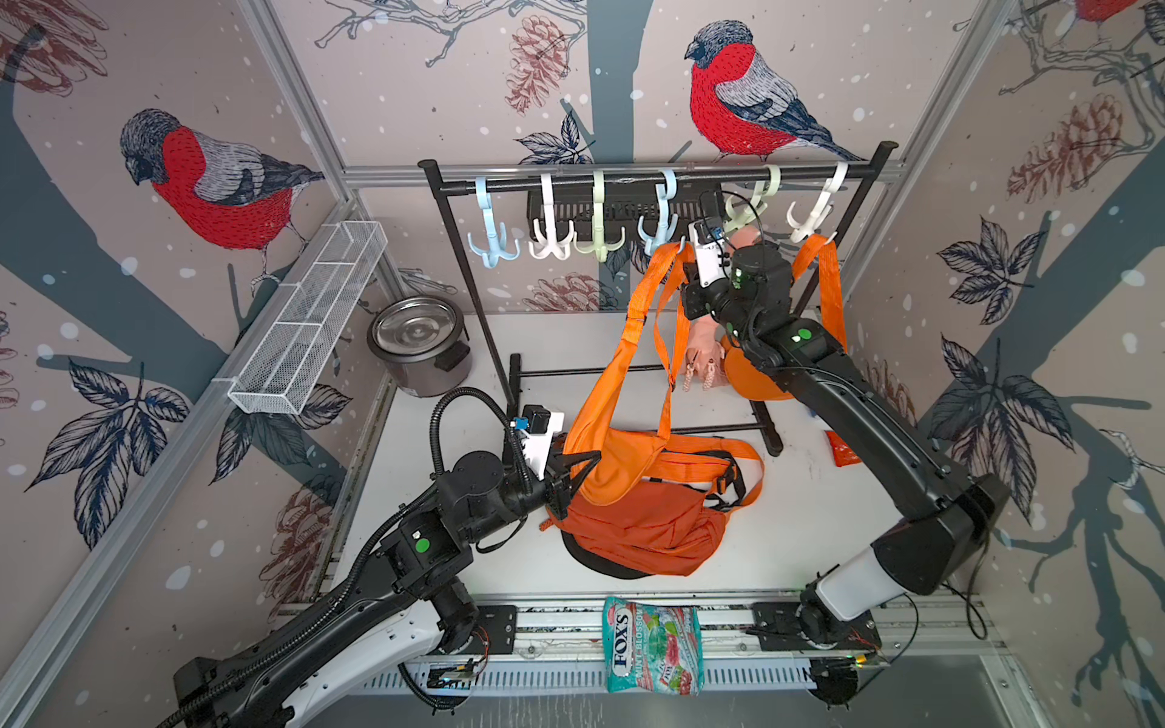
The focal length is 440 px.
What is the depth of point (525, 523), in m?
0.600
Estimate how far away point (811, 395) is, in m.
0.502
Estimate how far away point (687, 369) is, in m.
0.874
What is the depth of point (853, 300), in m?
1.187
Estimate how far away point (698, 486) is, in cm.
90.4
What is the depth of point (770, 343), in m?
0.522
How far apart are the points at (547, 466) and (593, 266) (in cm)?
70.4
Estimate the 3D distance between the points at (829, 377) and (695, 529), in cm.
45.7
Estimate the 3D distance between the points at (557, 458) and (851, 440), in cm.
35.4
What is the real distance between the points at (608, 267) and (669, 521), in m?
0.659
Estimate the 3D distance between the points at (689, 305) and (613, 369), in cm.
14.9
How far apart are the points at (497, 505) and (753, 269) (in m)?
0.397
